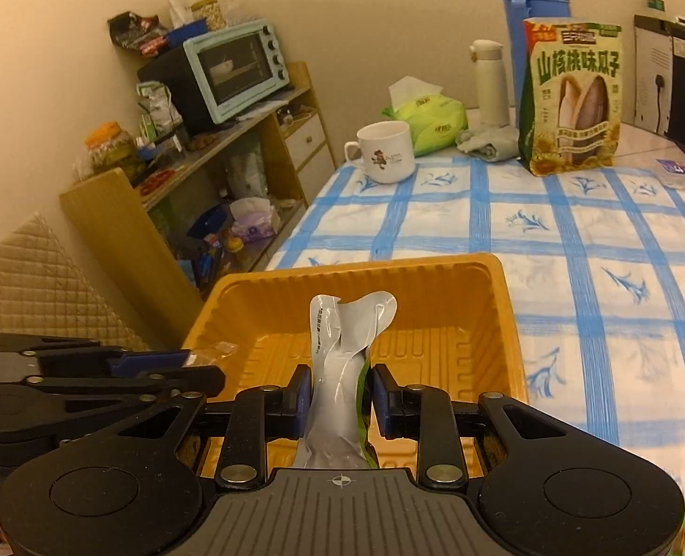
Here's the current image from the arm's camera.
the silver foil packet near (x=342, y=363) depth value ... 13.0 centimeters
est. distance the silver foil packet near (x=342, y=363) to the spot at (x=147, y=120) ... 117.8 centimeters
the spot at (x=129, y=324) depth from viewpoint ... 101.6 centimeters
farther from viewpoint the spot at (x=372, y=501) vs the spot at (x=590, y=269) ... The spot at (x=590, y=269)
the spot at (x=584, y=92) behind the spot at (x=625, y=382) (depth) ... 15.5 centimeters
shallower of the spot at (x=286, y=133) and the spot at (x=147, y=120) ... The spot at (x=147, y=120)
